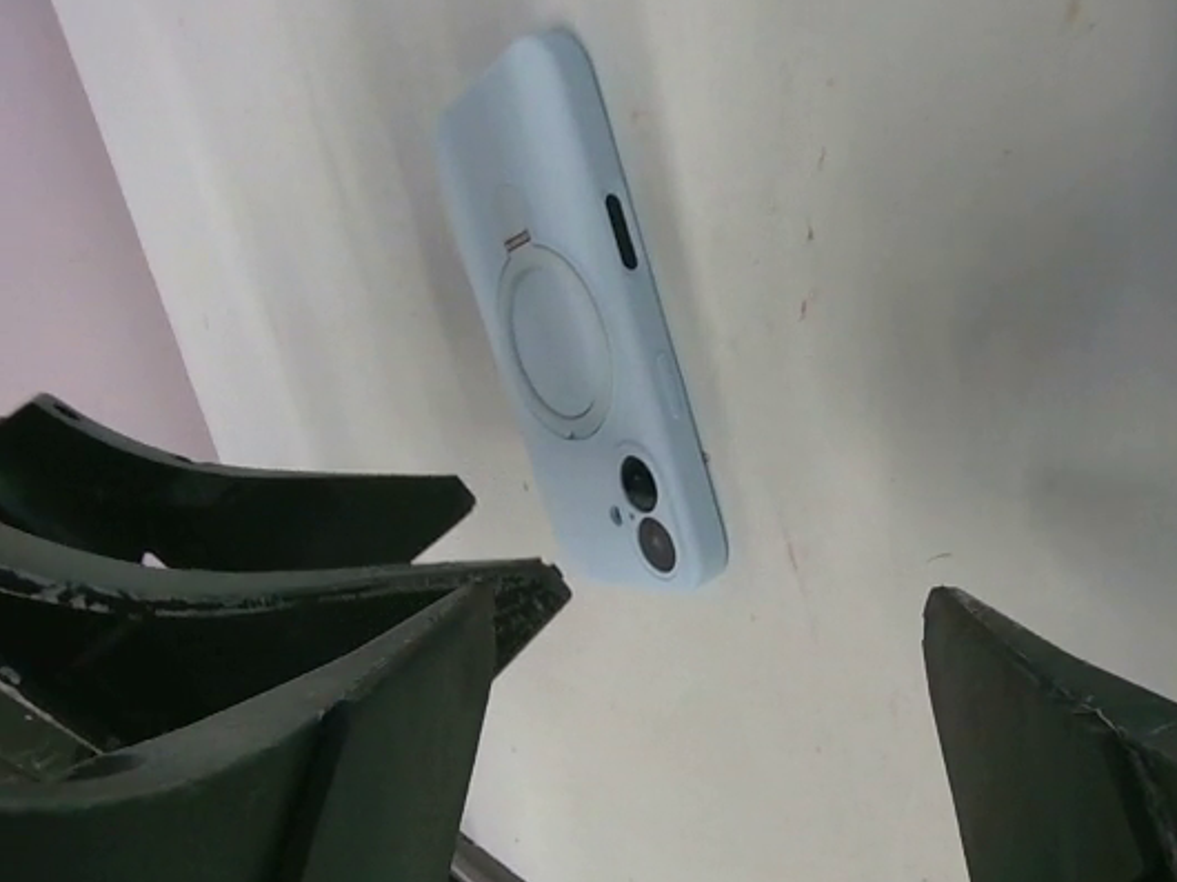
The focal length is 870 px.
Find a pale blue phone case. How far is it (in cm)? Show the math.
Location: (531, 169)
Edges: (497, 59), (648, 585)
Apparent span = sqrt((648 - 497)^2 + (585 - 59)^2) = 547 px
Actual span: about 15.0 cm
Distance = focal length * actual span / apparent span = 870 * 15.0 / 547 = 23.9 cm
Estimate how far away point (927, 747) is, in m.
0.21
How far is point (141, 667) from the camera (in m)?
0.16
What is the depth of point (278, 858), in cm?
7.6
